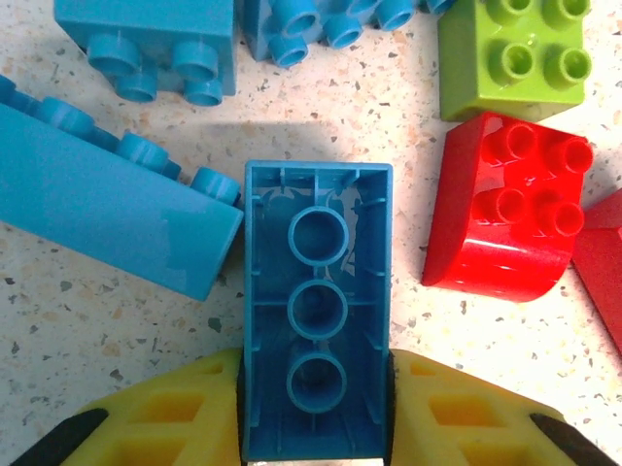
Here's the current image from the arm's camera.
the light blue brick at <316, 311> depth value: 9.2 cm
distance camera to the point at <182, 53>: 7.4 cm
the point at <486, 229> distance from viewpoint: 9.5 cm
